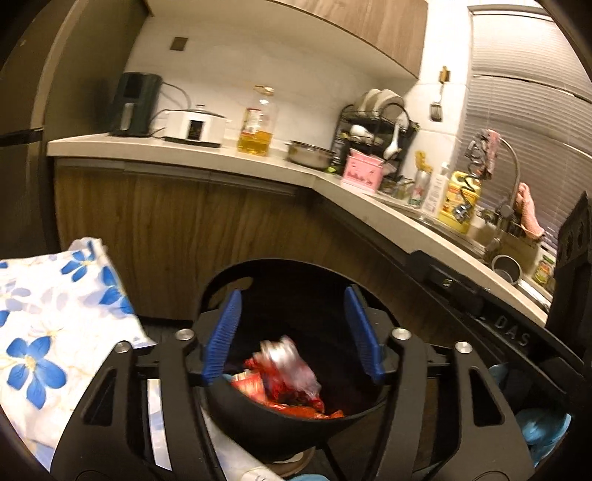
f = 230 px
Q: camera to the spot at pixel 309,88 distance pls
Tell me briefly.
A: Its depth is about 1097 mm.
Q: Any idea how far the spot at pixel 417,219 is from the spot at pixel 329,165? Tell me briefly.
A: 522 mm
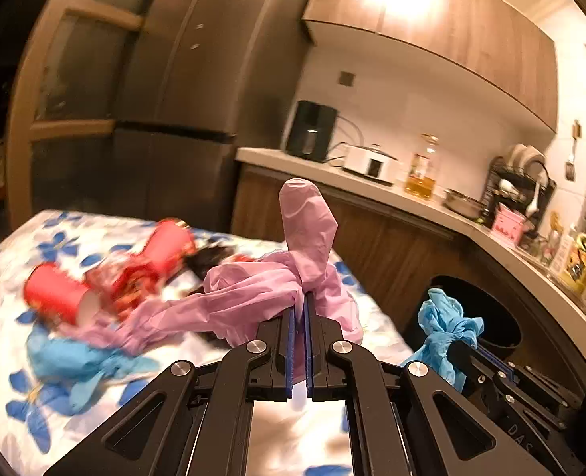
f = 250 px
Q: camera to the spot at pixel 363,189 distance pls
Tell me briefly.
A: Its depth is about 831 mm.
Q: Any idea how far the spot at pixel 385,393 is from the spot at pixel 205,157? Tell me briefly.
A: 887 mm
